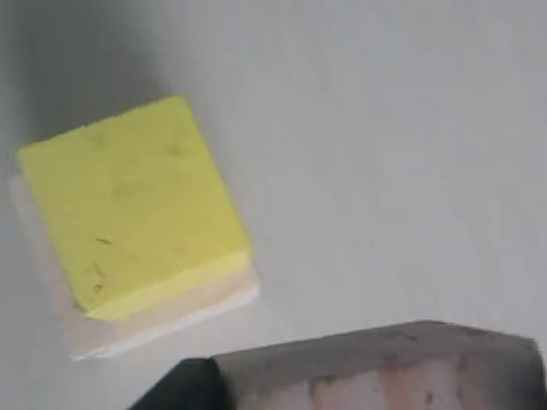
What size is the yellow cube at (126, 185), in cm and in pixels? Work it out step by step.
Real size ≈ 6.9 cm
Edges: (100, 122), (173, 298)
Size in the image = √((173 − 100)² + (298 − 122)²) = 191 px
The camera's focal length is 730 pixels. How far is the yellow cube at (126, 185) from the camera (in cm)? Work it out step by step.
Depth = focal length × real size ÷ size in the image = 730 × 6.9 ÷ 191 = 26.4 cm
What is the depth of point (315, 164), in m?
0.41
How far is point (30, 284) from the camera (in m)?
0.37
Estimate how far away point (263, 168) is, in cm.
40.7
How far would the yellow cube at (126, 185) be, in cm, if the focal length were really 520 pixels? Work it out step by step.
Depth = focal length × real size ÷ size in the image = 520 × 6.9 ÷ 191 = 18.8 cm
